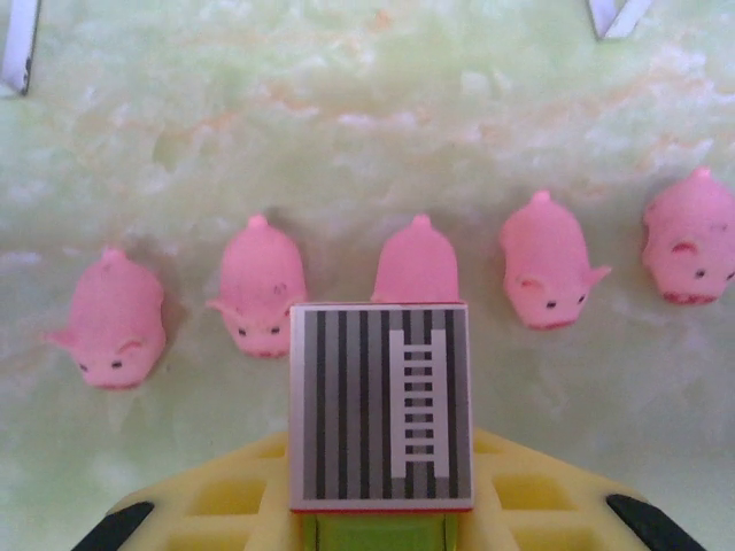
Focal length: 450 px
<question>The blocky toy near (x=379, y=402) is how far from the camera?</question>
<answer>64 millimeters</answer>
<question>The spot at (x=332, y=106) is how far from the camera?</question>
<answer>203 millimeters</answer>
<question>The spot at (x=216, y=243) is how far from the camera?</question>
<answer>185 millimeters</answer>
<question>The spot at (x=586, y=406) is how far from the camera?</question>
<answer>167 millimeters</answer>
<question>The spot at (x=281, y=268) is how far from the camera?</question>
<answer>157 millimeters</answer>
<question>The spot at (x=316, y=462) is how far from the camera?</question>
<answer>63 millimeters</answer>
